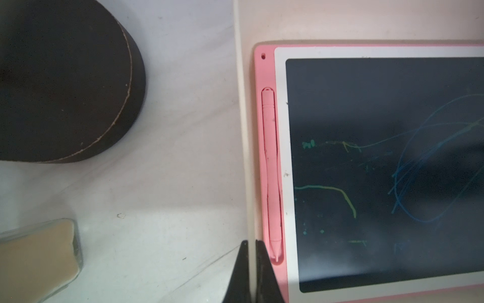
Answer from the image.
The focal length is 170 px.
Need to align with the pink stylus near (272, 171): what's my horizontal and vertical correction (cm)?
right: 1.6 centimeters, then up: 2.3 centimeters

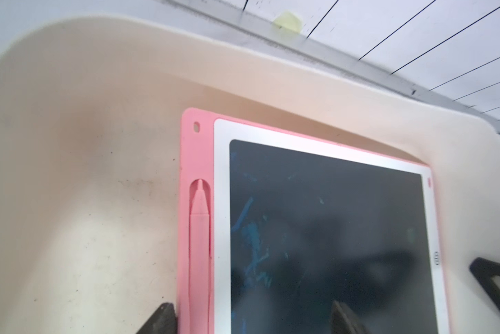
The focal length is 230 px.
Need to align with the pink stylus near (200, 232): what's my horizontal and vertical correction (cm)?
left: 2.1 centimeters, then up: 2.0 centimeters

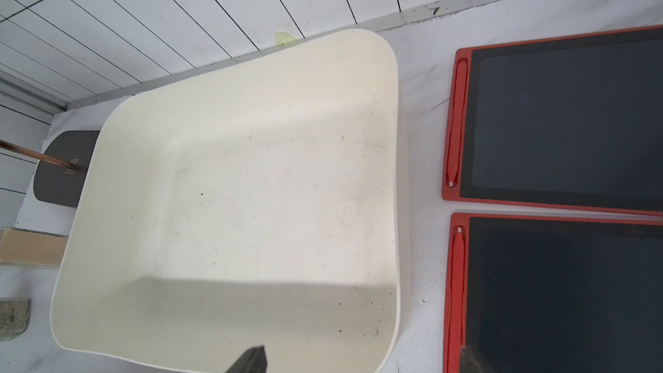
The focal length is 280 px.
Need to align with the storage box near (396, 212): what's my horizontal and vertical correction (cm)?
right: 2.1 centimeters, then up: 0.2 centimeters

